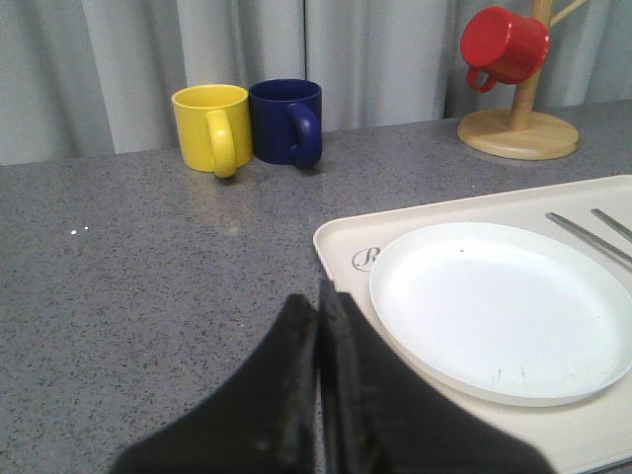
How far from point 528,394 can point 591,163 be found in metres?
0.37

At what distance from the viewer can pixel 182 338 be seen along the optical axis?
0.35m

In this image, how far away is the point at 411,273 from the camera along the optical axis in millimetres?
402

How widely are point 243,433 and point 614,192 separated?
552 millimetres

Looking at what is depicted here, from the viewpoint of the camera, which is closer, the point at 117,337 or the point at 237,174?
the point at 117,337

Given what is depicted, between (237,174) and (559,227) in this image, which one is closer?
(559,227)

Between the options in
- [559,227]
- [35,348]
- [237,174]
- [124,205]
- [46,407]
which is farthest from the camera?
[237,174]

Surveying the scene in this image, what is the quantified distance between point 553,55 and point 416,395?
2.503ft

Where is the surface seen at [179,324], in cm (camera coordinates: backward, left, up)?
(-36.1, 10.2, -8.1)

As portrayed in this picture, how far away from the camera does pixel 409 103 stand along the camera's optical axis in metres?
0.68

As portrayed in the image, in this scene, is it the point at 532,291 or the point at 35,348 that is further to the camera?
the point at 532,291

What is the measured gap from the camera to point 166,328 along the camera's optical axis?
358mm

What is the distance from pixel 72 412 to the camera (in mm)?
300

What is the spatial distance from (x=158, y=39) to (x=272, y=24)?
5.56 inches

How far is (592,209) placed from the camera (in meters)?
0.48

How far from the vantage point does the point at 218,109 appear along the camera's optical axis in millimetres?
531

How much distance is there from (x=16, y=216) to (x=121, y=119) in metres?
0.17

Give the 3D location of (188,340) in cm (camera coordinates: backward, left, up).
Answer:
(-34.7, 9.2, -8.9)

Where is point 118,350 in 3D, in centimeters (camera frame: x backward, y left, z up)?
(-34.1, 13.9, -9.4)

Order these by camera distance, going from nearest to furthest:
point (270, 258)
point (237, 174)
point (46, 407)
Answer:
point (46, 407) → point (270, 258) → point (237, 174)

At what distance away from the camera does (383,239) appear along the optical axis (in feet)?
1.47

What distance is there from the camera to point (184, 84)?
623mm

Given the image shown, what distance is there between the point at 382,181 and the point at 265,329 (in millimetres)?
253
